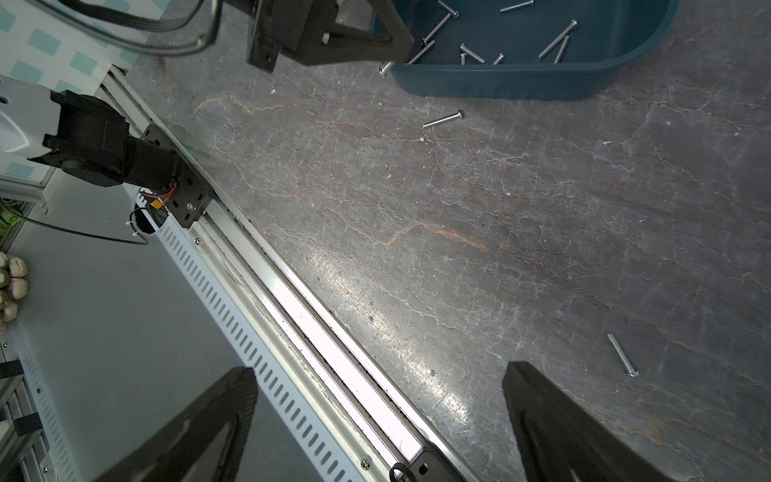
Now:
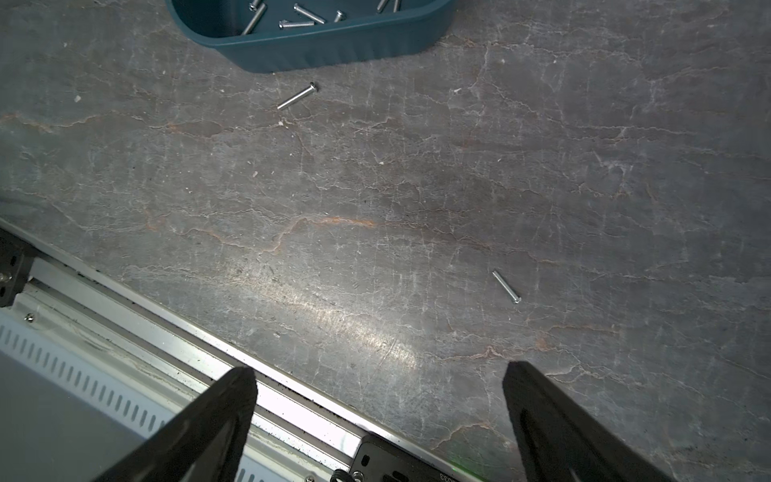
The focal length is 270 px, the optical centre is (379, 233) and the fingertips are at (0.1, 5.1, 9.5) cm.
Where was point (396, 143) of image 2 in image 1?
[528, 179]
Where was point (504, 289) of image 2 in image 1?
[617, 356]
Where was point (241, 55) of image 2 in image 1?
[407, 79]
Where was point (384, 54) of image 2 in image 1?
[537, 97]
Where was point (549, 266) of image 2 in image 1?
[681, 350]
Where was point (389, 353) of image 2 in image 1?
[472, 375]
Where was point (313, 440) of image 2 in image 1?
[376, 428]
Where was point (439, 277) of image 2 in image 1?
[544, 320]
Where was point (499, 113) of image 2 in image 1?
[652, 174]
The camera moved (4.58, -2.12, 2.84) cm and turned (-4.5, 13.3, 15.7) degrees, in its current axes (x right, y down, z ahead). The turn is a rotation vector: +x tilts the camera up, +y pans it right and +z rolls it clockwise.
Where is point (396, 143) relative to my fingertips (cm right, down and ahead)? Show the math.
In image 1: (528, 179)
Lens distortion: small
With the camera's turn undone = (528, 179) rotated by (4.5, -13.3, -15.7) degrees = (436, 134)
Parallax in x = 436 - 396 = 40 px
Pixels from centre = 436 - 379 = 57 px
Depth = (focal length × move right - pixels from centre × move ahead) / parallax = (270 × 4.58 - 57 × 2.84) / 40 = (1236.6 - 161.88) / 40 = 1074.72 / 40 = 26.9 cm
Right of the camera ≈ 1.7 cm
Down from the camera ≈ -8.4 cm
From the fingertips = (right, down, depth) - fingertips = (1.7, -8.4, 26.9) - (0.1, 5.1, 9.5) = (1.6, -13.5, 17.4) cm
If I closed now, would that point be between the fingertips? no
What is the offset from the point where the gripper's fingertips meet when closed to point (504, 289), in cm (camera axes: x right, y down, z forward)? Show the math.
In image 1: (617, 356)
Lens distortion: small
With the camera's turn undone = (617, 356) rotated by (4.5, -13.3, -15.7) degrees = (536, 266)
Parallax in x = 536 - 504 = 32 px
Pixels from centre = 536 - 379 = 157 px
Depth = (focal length × move right - pixels from centre × move ahead) / parallax = (270 × 4.58 - 157 × 2.84) / 32 = (1236.6 - 445.88) / 32 = 790.72 / 32 = 24.7 cm
Right of the camera ≈ 11.4 cm
Down from the camera ≈ 4.8 cm
From the fingertips = (right, down, depth) - fingertips = (11.4, 4.8, 24.7) - (0.1, 5.1, 9.5) = (11.3, -0.3, 15.2) cm
If I closed now, would that point be between the fingertips? no
